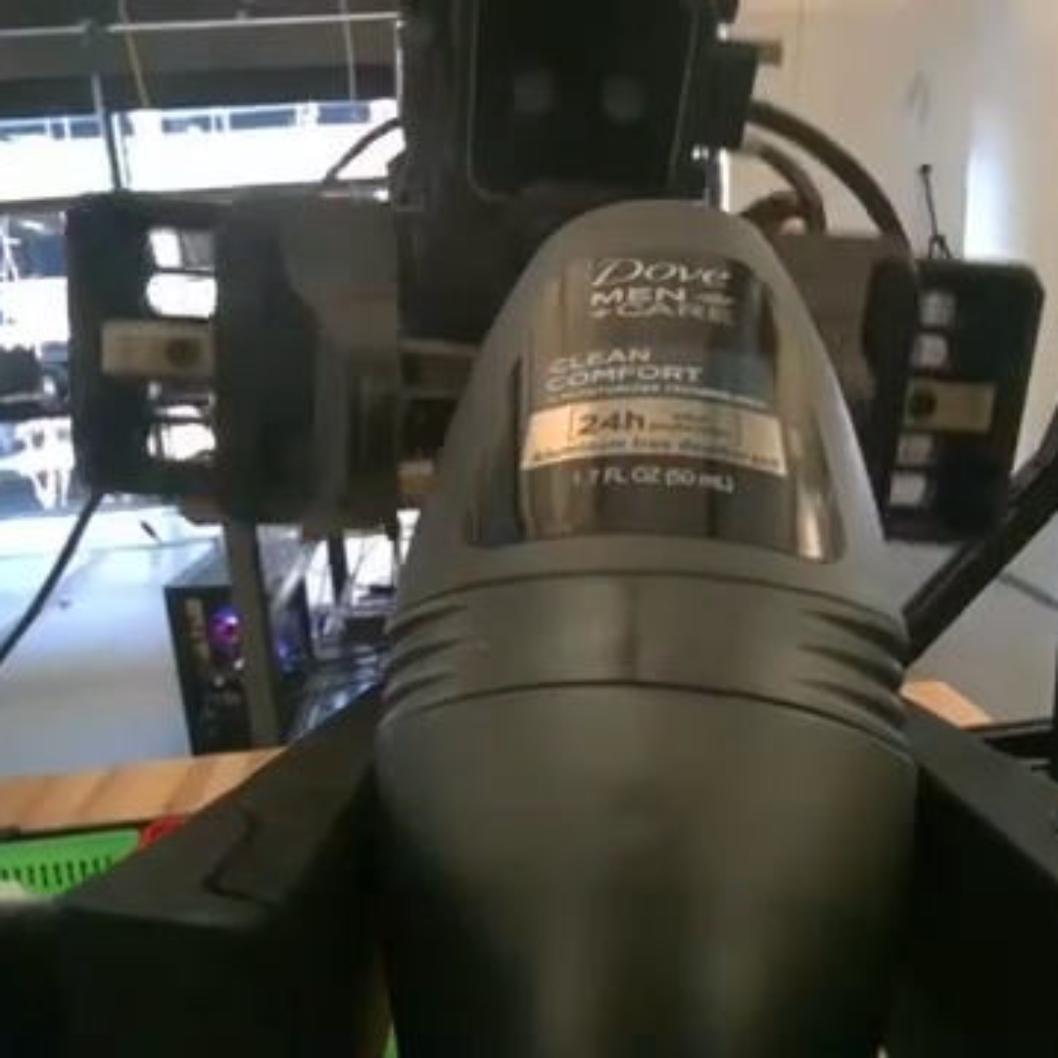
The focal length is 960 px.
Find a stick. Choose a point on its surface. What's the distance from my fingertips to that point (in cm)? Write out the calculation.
Where the fingertips would meet: pixel (632, 704), depth: about 11.0 cm
Stick: pixel (648, 383), depth: about 8.5 cm
Ahead = object depth - fingertip depth = 8.5 - 11.0 = -2.5 cm
Right of the fingertips: about -0.1 cm
Down from the fingertips: about -3.3 cm
Distance = sqrt(ahead^2 + right^2 + down^2) = sqrt((-2.5)^2 + (-0.1)^2 + (-3.3)^2) = 4.1 cm
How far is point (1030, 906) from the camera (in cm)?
6.7
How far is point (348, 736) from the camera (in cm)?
8.4
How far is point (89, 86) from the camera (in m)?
4.033
